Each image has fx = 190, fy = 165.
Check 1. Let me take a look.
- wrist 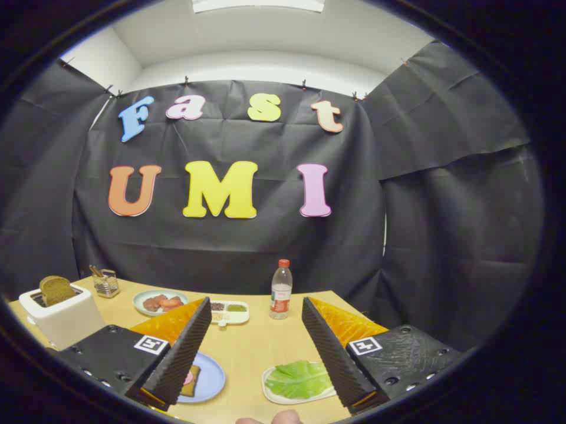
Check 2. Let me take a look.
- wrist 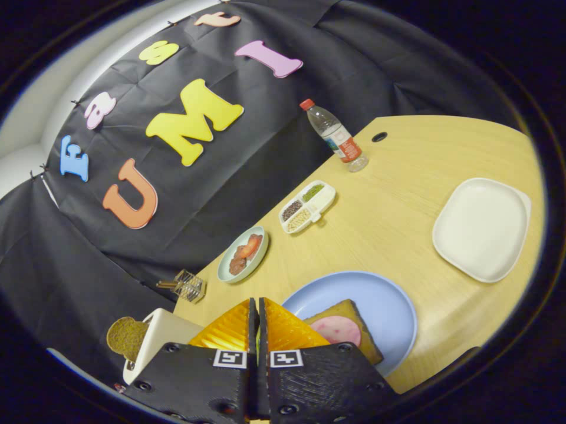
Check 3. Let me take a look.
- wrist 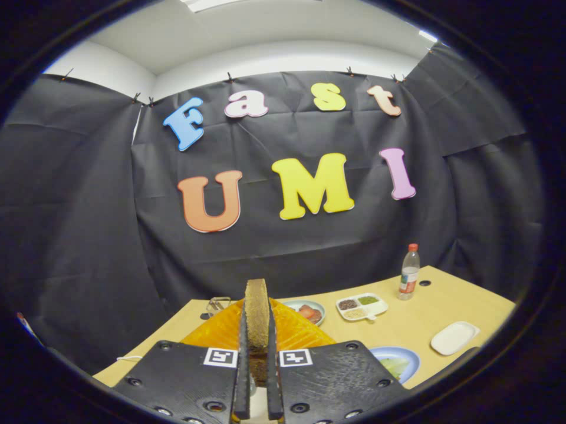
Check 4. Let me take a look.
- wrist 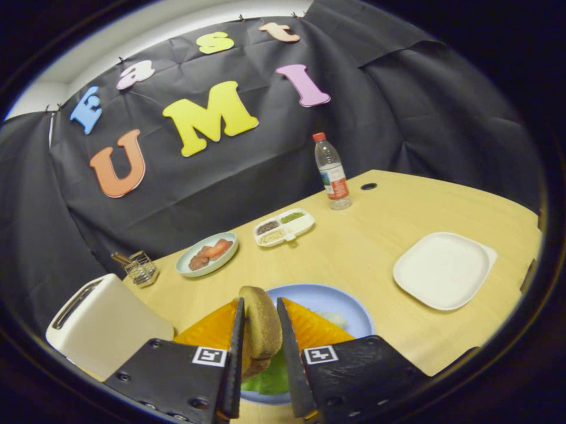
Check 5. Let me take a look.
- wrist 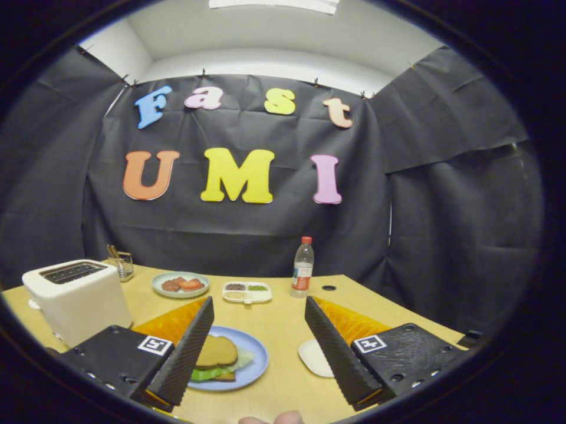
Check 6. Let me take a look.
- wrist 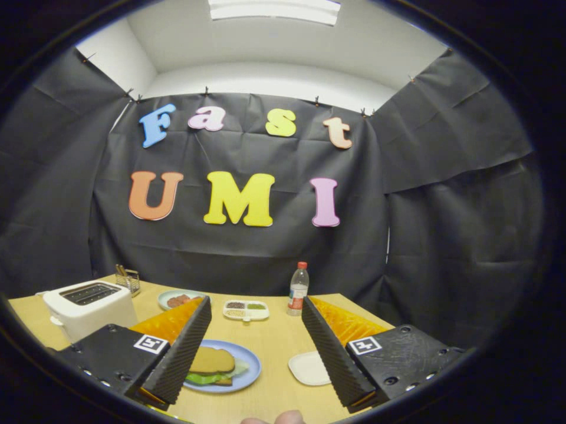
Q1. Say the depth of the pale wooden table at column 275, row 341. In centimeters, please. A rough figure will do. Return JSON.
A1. {"result_cm": 38}

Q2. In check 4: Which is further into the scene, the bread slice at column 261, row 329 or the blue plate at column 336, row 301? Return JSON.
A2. {"result": "blue plate"}

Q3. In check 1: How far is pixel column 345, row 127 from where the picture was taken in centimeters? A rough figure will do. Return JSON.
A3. {"result_cm": 104}

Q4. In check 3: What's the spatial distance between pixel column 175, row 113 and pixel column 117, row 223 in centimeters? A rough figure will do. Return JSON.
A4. {"result_cm": 74}

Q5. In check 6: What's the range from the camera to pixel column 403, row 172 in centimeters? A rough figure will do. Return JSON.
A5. {"result_cm": 94}

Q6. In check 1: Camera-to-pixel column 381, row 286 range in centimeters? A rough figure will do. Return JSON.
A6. {"result_cm": 92}

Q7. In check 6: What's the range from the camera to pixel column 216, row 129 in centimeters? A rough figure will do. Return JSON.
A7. {"result_cm": 97}

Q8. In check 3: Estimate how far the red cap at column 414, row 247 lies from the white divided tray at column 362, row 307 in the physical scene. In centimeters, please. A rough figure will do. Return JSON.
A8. {"result_cm": 29}

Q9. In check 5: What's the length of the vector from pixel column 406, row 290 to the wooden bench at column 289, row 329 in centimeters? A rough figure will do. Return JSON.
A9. {"result_cm": 83}

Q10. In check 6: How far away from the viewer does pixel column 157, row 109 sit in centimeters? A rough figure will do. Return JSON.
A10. {"result_cm": 86}

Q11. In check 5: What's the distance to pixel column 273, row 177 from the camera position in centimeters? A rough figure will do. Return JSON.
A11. {"result_cm": 96}

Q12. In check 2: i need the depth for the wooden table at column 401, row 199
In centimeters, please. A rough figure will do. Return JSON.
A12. {"result_cm": 28}

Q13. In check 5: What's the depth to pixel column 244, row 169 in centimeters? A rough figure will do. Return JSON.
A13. {"result_cm": 92}

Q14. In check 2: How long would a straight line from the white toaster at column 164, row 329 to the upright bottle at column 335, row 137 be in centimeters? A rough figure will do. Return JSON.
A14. {"result_cm": 53}

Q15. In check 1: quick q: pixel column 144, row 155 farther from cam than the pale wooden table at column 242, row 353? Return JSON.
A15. {"result": true}

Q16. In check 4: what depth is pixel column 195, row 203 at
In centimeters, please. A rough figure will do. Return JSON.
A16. {"result_cm": 73}

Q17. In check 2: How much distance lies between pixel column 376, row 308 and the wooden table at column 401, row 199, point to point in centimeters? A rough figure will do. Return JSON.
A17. {"result_cm": 21}

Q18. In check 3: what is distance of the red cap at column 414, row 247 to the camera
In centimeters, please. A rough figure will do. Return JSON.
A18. {"result_cm": 50}

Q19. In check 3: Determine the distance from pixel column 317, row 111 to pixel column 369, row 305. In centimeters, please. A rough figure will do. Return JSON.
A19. {"result_cm": 105}

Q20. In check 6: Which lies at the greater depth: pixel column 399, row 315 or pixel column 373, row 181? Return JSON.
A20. {"result": "pixel column 373, row 181"}

